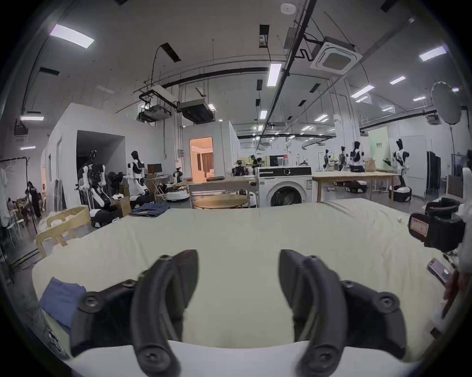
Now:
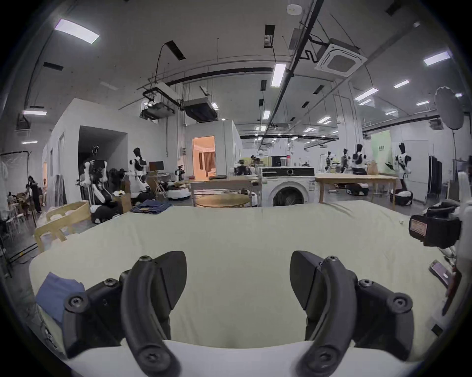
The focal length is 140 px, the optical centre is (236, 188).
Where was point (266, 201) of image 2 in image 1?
[263, 202]
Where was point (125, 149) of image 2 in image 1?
[122, 152]
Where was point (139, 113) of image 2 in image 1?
[136, 115]
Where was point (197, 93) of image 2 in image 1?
[194, 94]
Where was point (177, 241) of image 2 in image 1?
[177, 244]
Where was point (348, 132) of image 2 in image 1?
[346, 130]
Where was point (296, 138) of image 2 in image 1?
[293, 136]
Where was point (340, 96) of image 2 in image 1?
[336, 94]
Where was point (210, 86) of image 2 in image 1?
[206, 87]
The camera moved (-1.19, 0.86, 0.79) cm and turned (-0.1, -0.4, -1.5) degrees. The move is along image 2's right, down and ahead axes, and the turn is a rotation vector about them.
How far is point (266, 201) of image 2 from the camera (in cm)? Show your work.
Same point in image 1: (263, 202)
Lens distortion: small
Corrected for the turn = (263, 202) rotated by (0.1, 0.4, 1.5) degrees = (264, 202)
Shift in x = 264 - 266 = -2 px, too small to triangulate
Depth by eye ~ 142.3 cm
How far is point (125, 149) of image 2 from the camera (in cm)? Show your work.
Same point in image 1: (122, 152)
Lens distortion: too large to triangulate
Depth by eye ~ 368.2 cm
